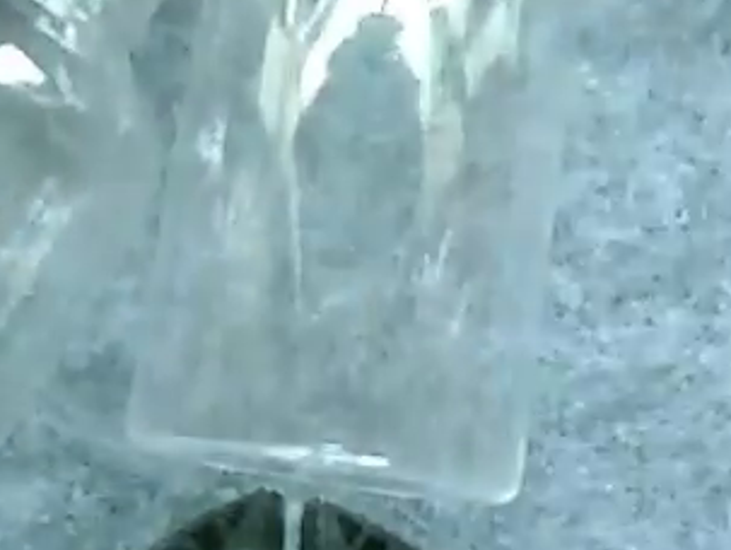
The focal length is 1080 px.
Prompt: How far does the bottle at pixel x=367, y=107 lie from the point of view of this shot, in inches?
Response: about 5.7 inches

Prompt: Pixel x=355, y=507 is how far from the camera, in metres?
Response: about 0.135 metres

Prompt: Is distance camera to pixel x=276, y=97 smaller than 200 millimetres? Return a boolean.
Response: true

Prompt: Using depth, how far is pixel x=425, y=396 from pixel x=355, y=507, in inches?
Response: about 0.6 inches

